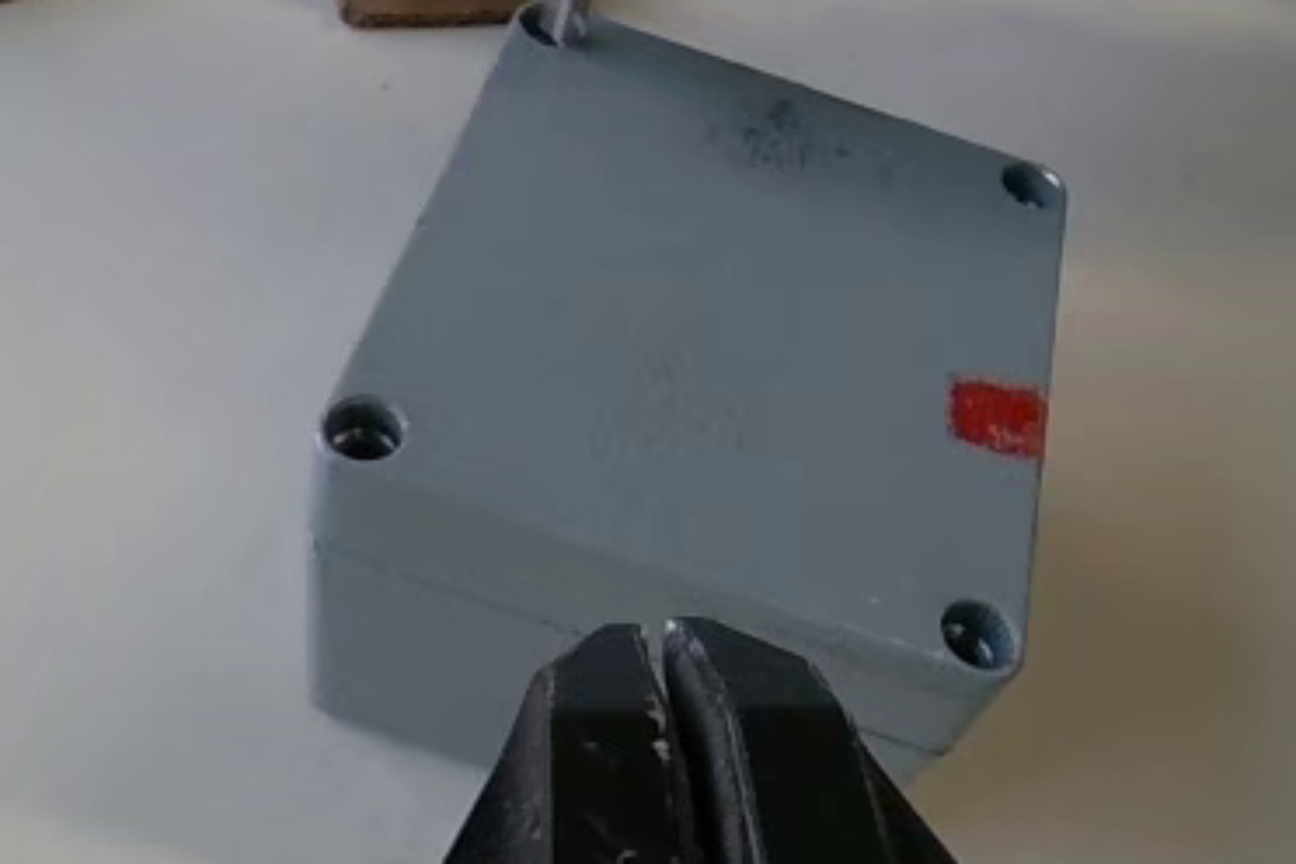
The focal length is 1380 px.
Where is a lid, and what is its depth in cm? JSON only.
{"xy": [719, 308], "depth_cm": 14.9}
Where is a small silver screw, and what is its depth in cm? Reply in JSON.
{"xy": [562, 8], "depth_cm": 16.5}
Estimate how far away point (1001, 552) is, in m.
0.139
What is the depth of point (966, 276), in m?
0.159
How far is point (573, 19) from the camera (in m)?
0.166
